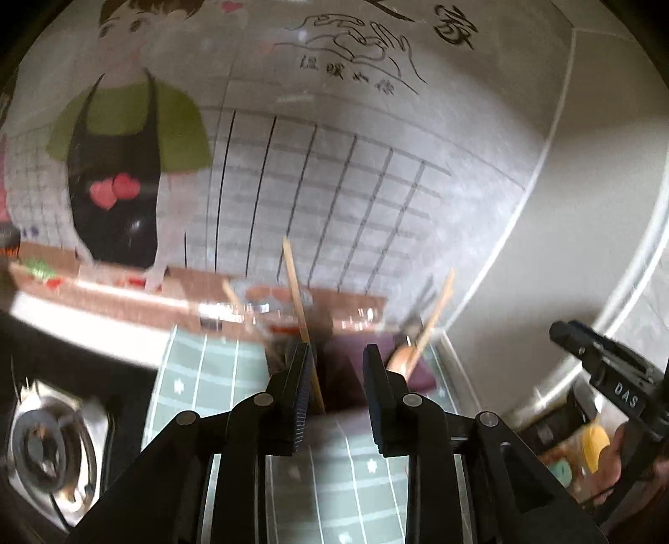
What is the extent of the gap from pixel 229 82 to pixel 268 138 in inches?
2.84

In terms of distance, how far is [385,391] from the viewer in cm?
8.6

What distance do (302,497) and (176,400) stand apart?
0.190 m

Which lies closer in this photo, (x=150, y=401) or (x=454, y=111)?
(x=454, y=111)

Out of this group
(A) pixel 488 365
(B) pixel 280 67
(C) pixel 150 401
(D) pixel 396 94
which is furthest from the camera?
(A) pixel 488 365

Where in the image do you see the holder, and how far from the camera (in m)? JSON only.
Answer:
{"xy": [420, 373], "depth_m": 0.290}

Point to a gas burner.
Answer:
(42,452)

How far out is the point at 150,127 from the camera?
0.174m

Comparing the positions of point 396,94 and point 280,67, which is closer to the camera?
point 280,67

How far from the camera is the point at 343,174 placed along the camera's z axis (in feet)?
0.810

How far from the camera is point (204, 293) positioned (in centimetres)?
31.3

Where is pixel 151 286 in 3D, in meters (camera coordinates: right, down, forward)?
(-0.252, 0.005, 0.291)

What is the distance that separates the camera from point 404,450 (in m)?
0.068

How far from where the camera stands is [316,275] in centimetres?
32.2

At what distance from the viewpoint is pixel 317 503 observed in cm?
21.0

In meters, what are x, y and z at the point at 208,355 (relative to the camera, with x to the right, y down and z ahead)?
(-0.176, 0.102, 0.320)

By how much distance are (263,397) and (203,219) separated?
0.785ft

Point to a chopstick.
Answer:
[295, 293]

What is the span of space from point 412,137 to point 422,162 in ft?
0.104

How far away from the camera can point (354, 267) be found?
324mm
